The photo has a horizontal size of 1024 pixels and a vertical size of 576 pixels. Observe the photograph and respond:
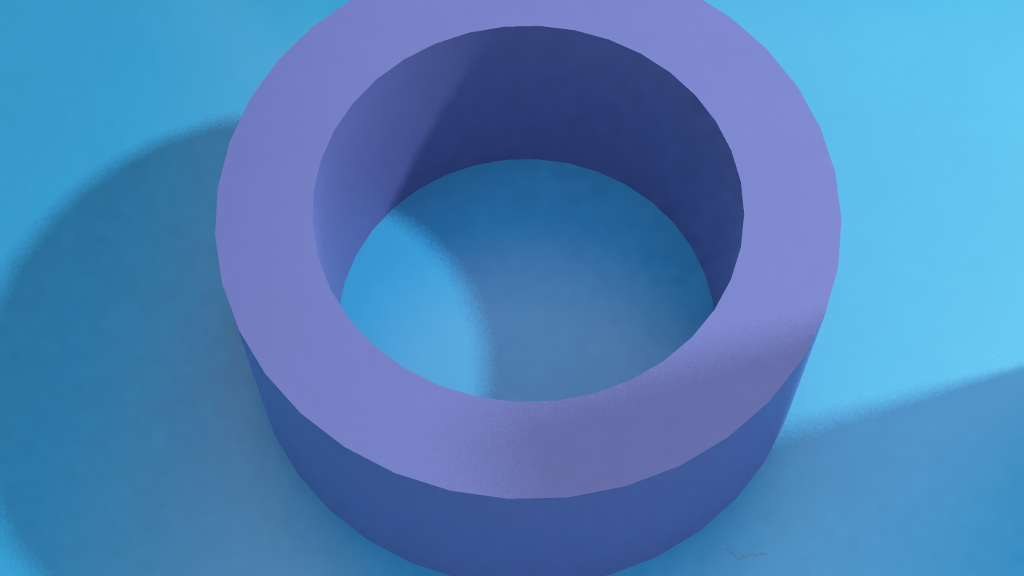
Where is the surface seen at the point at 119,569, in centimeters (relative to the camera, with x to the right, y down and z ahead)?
(-7.4, 5.3, 31.9)

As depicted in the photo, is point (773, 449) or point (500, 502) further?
point (773, 449)

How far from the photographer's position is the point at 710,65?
0.31m

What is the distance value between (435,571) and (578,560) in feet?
0.10

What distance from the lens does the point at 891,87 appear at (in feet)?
1.21

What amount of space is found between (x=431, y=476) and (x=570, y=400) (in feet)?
0.09

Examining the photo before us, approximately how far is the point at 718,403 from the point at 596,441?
22mm

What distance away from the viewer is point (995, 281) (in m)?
0.35

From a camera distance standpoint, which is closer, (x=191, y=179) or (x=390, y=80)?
(x=390, y=80)

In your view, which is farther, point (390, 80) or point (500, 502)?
point (390, 80)

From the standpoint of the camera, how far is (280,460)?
1.079 feet

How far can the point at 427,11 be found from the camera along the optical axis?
31.8 cm

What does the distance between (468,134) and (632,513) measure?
0.311 ft

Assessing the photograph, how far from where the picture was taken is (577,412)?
28.2 cm

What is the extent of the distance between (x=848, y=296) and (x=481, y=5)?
0.10m

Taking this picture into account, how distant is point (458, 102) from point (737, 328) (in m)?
0.08

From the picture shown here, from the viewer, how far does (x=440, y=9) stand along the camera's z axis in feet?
1.04

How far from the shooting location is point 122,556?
0.32 m

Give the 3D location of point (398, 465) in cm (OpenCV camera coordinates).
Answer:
(-1.8, 2.9, 27.7)

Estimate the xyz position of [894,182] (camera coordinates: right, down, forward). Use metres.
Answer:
(0.080, -0.022, 0.357)

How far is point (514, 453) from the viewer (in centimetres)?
27.8

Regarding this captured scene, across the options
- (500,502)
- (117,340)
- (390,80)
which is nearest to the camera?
(500,502)

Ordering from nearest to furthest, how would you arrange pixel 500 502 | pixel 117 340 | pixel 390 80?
pixel 500 502 < pixel 390 80 < pixel 117 340
